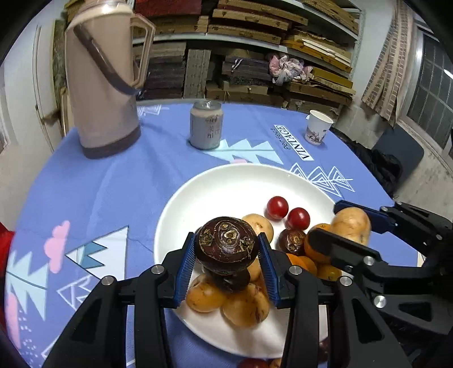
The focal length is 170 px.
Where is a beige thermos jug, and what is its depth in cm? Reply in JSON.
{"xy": [103, 76], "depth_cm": 19.0}
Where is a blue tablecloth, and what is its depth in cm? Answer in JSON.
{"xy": [119, 181], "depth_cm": 25.8}
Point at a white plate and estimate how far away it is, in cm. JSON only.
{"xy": [215, 186], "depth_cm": 24.6}
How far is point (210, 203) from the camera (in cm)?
23.6
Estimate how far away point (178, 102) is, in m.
1.149
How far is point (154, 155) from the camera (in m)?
0.315
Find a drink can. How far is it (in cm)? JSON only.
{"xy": [206, 129], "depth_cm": 31.0}
